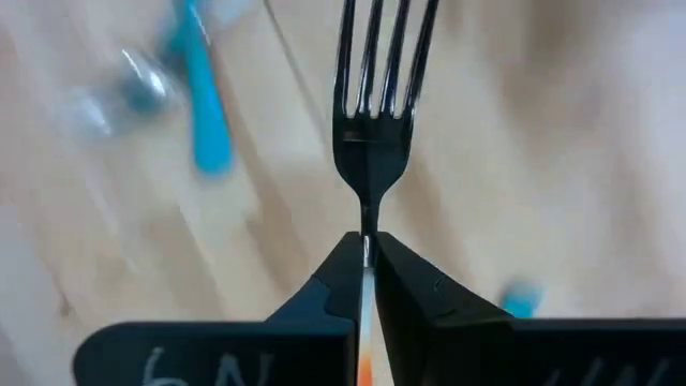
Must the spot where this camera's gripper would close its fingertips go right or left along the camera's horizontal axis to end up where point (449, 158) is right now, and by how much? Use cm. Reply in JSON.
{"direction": "right", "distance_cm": 4.5}

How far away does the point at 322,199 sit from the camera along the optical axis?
0.18 metres

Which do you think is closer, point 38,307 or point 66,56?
point 66,56

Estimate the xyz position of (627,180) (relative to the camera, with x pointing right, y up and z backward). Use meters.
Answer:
(0.144, 0.006, -0.174)

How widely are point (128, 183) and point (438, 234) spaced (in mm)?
170

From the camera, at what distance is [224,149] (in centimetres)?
18.4

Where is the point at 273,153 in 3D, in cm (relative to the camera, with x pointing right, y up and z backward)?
(-3.5, 2.0, -18.4)

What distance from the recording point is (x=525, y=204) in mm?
179

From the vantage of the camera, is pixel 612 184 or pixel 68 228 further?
pixel 68 228

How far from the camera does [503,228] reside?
0.18 meters

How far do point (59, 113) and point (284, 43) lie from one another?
0.13m

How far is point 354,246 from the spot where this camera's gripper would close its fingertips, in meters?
0.02

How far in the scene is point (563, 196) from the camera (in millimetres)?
177

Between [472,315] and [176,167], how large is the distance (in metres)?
0.17

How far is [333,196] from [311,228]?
0.069 ft

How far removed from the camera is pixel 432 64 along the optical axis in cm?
17.3

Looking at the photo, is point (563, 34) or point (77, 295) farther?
point (77, 295)

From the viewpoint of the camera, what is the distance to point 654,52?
16.6 cm

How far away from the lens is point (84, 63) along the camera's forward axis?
0.18m

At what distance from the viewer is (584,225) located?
0.584 feet

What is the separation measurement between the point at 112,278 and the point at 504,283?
0.22 m

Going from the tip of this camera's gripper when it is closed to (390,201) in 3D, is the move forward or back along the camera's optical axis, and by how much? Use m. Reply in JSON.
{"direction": "forward", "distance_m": 0.074}

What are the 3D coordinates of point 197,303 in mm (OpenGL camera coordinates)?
(-81, -63, -197)

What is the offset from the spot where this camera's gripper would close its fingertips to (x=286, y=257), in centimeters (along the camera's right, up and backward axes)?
(-4.0, -1.7, -8.1)
